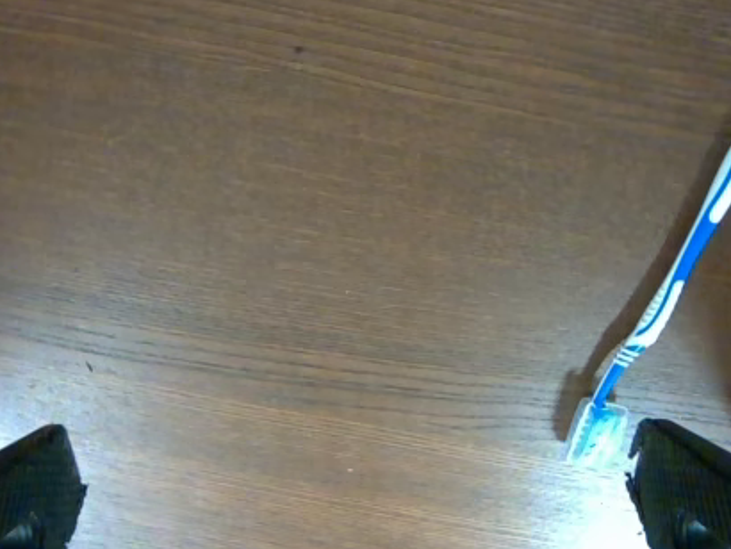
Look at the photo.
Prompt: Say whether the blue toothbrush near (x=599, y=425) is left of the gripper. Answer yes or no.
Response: no

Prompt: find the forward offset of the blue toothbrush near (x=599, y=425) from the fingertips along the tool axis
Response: The blue toothbrush near (x=599, y=425): 15.9cm.

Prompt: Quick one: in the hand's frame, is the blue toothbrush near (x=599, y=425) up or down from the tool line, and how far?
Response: Move 14.3cm down.

